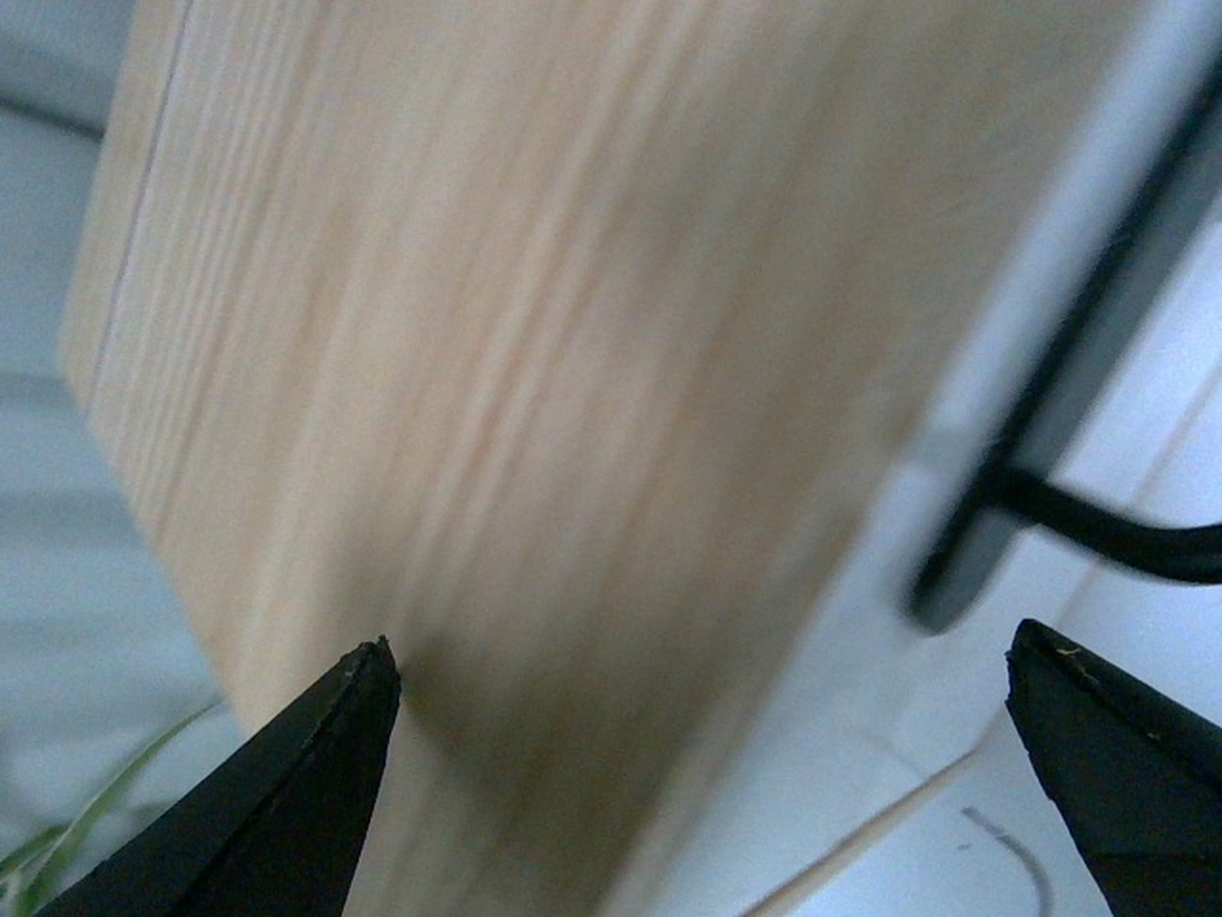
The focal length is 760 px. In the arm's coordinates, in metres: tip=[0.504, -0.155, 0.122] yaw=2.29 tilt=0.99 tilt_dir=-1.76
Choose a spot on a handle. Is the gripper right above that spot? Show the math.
Handle: at (1070, 383)
Where the gripper would land: (677, 629)
Error right in the picture ≈ 0.046 m
Error up in the picture ≈ 0.028 m
Picture right, in the arm's axes = (cos(yaw), sin(yaw)) = (cos(2.29), sin(2.29)) = (-0.659, 0.752)
Picture up, in the arm's axes = (-sin(yaw), cos(yaw)) = (-0.752, -0.659)
Move = error right × picture right + error up × picture up = 0.046 × (-0.659, 0.752) + 0.028 × (-0.752, -0.659) = (-0.051, 0.016) m
Target = tip + move = (0.504, -0.155) + (-0.051, 0.016) = (0.453, -0.139) m
Length of the move = √((-0.051)² + 0.016²) = 0.053 m
Lined up (within 0.02 m)? 0.053 ≥ 0.02, so no
